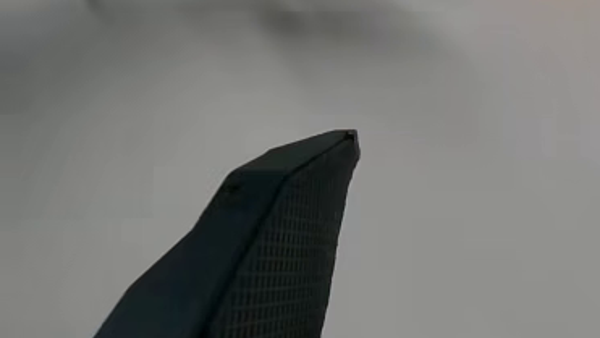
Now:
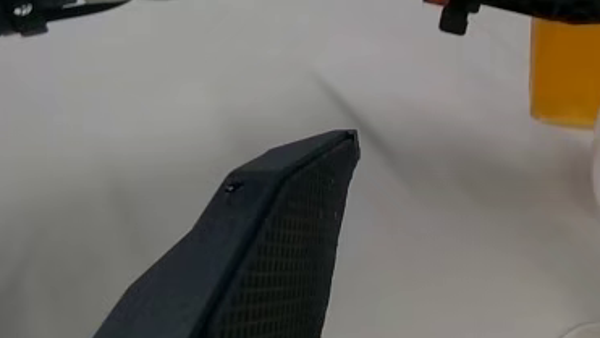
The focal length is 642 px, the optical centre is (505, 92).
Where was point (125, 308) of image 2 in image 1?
on the gripper
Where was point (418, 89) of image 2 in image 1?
out of view
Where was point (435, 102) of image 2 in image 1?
out of view
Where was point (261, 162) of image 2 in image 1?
on the gripper
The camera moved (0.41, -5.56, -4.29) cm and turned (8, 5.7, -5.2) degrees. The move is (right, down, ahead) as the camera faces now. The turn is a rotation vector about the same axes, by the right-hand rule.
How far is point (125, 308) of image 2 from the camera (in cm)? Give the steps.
Same point in image 1: it moves with the camera, so can't triangulate
Estimated depth ~ 6.0 cm
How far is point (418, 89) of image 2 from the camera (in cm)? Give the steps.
Same point in image 1: out of view, so can't triangulate
Estimated depth ~ 46.3 cm
